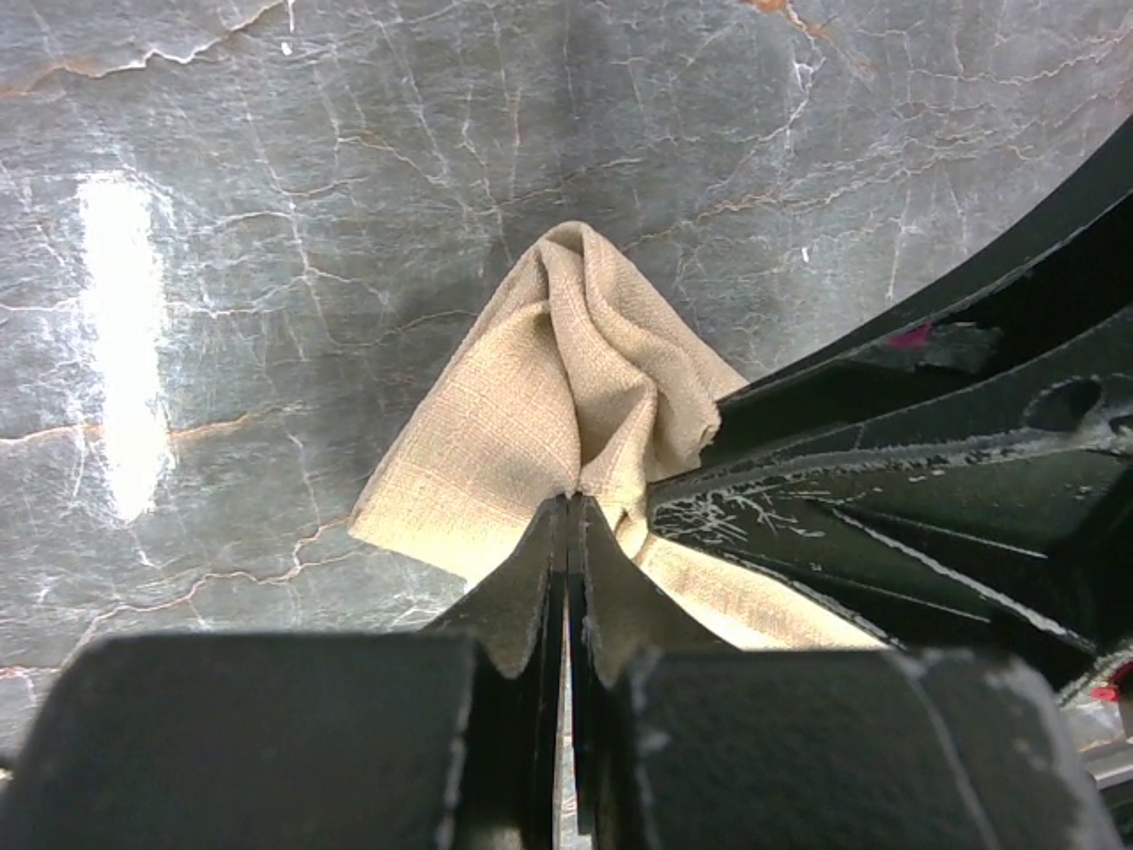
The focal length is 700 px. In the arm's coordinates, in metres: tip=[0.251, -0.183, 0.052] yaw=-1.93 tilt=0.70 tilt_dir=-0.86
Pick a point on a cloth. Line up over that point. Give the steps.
Cloth: at (579, 388)
Going straight down, the gripper lands at: (509, 455)
Error right in the image ≈ 0.005 m
Error up in the image ≈ 0.026 m
Image right, in the arm's axes = (cos(yaw), sin(yaw)) = (cos(-1.93), sin(-1.93)) = (-0.352, -0.936)
Image up, in the arm's axes = (-sin(yaw), cos(yaw)) = (0.936, -0.352)
Move = error right · image right + error up · image up = 0.005 · (-0.352, -0.936) + 0.026 · (0.936, -0.352) = (0.023, -0.014) m
Target = tip + move = (0.251, -0.183) + (0.023, -0.014) = (0.274, -0.197) m
Distance to move = √(0.023² + (-0.014)²) = 0.027 m
Lined up already (within 0.02 m)? 0.027 ≥ 0.02, so no
